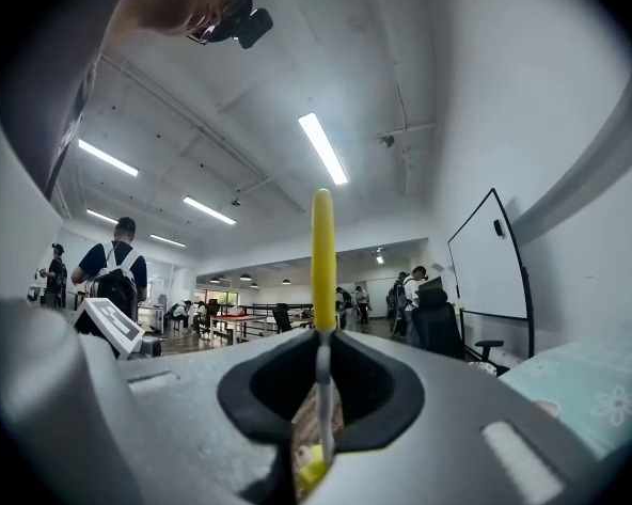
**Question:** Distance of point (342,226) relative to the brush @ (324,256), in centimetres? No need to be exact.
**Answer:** About 371 cm, straight-line.

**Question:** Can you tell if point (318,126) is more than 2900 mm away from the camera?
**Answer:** Nope.

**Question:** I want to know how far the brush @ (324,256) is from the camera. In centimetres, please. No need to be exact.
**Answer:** Approximately 10 cm.

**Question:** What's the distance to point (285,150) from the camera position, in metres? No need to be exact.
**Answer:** About 2.50 m from the camera.

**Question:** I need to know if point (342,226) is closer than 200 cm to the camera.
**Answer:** Nope.

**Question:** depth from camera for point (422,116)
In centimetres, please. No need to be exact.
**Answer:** About 149 cm.

